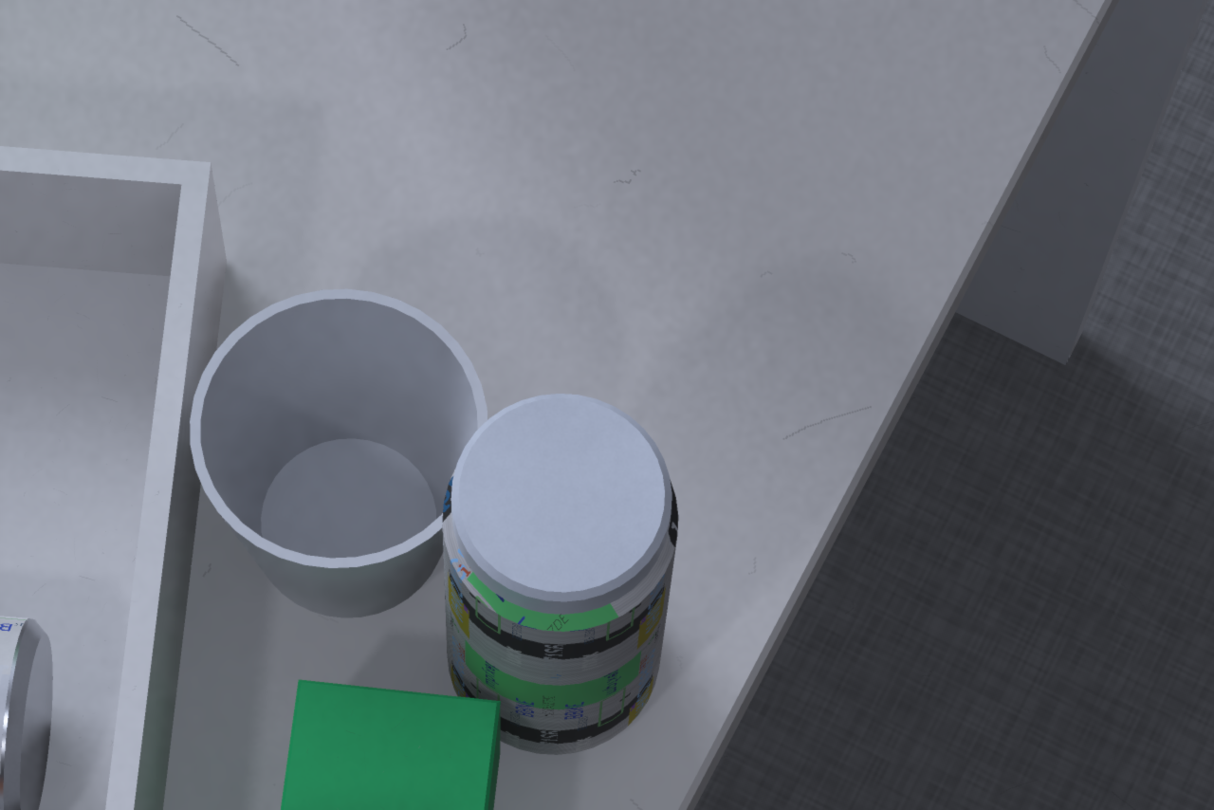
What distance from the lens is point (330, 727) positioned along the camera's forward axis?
1112mm

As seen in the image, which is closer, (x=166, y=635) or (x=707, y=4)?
(x=166, y=635)

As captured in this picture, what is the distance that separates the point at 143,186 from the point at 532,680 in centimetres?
19.3

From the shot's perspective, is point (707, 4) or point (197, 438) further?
point (707, 4)

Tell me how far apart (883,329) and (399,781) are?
0.746ft

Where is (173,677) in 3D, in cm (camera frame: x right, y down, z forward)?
(-12.9, 8.1, 116.2)

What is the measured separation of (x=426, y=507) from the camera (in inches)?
47.00

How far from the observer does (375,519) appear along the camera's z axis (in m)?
1.192

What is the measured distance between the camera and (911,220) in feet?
4.058

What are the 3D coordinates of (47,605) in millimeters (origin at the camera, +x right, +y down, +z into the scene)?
(-169, 61, 1180)

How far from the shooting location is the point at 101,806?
3.801 feet

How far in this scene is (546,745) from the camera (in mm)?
1156

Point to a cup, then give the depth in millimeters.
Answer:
(337,445), 1200 millimeters

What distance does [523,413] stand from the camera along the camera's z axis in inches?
41.41

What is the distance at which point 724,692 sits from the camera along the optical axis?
118.0cm

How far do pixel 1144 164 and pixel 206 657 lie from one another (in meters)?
0.721

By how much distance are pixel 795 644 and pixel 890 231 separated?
703 millimetres
